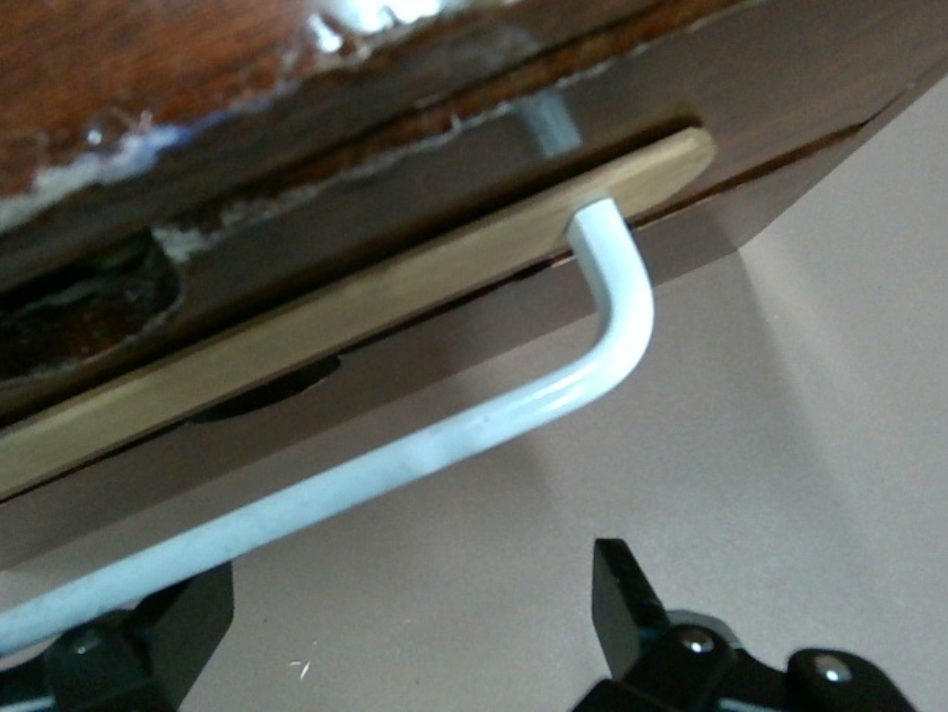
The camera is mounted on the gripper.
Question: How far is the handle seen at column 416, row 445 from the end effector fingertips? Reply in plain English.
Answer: The handle seen at column 416, row 445 sits 7.5 cm from the gripper's fingertips.

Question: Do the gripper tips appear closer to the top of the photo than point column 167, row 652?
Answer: Yes.

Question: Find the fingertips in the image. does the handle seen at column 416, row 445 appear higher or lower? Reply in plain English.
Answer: The handle seen at column 416, row 445 is higher in the image.

